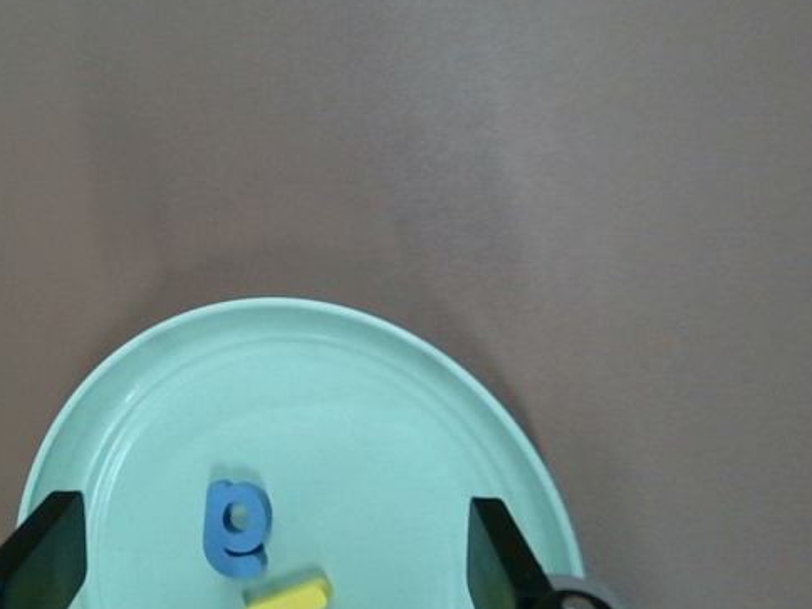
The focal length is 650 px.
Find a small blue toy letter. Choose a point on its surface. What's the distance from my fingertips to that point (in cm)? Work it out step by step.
Where the fingertips would meet: at (278, 528), depth ≈ 16.4 cm
Small blue toy letter: at (234, 542), depth ≈ 23.5 cm
Forward = object depth − fingertip depth = 23.5 − 16.4 = 7.1 cm
Right of the fingertips ≈ -2.0 cm
Down from the fingertips ≈ 3.2 cm
Total distance = √(forward² + right² + down²) = √(7.1² + (-2.0)² + 3.2²) = 8.0 cm
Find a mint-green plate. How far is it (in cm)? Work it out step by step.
Location: (307, 400)
Opposite edges: (27, 488), (552, 488)
Apparent span = 552 − 27 = 525 px
Actual span ≈ 18.4 cm
Depth = focal length × actual span / apparent span = 650 × 18.4 / 525 = 22.8 cm
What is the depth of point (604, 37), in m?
0.227
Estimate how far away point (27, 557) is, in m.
0.122
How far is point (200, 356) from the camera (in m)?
0.243
